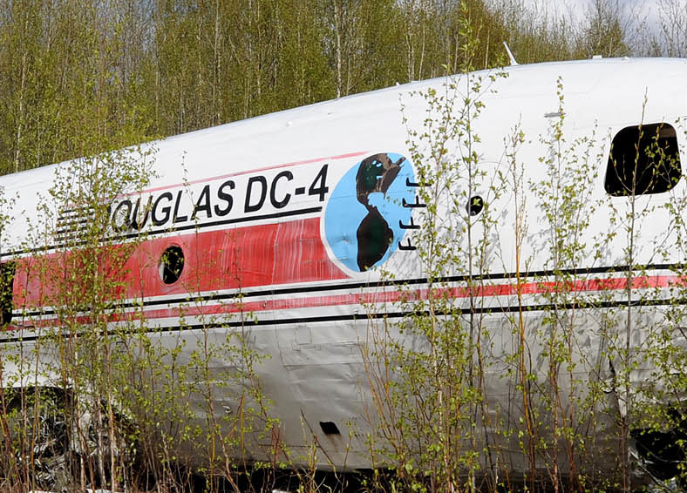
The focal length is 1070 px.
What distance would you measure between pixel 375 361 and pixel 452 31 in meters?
24.3

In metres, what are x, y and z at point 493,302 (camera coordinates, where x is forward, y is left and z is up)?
(8.73, -1.22, -0.46)

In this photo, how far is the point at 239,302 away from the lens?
10.1 meters

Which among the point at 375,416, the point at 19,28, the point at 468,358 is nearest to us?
the point at 468,358

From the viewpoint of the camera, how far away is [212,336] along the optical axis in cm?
1027

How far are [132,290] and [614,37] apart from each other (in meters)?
22.9

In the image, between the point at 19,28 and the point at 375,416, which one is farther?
the point at 19,28

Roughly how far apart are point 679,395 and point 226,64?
982 inches

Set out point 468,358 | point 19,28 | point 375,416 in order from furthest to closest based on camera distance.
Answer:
point 19,28 > point 375,416 > point 468,358

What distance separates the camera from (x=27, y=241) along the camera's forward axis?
1193 centimetres

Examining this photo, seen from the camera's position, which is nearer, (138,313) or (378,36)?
(138,313)

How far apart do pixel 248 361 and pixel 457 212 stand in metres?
2.42

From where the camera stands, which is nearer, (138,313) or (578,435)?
(578,435)

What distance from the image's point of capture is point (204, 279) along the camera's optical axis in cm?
1043

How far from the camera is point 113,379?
34.2 feet

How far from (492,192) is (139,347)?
3875mm

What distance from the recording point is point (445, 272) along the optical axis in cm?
890

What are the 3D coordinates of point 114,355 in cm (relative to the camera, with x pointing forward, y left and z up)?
(1037, 223, -107)

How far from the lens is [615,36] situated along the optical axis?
30.6 m

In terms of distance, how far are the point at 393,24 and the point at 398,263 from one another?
23392 millimetres

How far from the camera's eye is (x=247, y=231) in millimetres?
10299

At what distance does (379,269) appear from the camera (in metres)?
9.32

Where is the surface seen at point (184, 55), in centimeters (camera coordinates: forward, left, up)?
(3124, 462, 554)
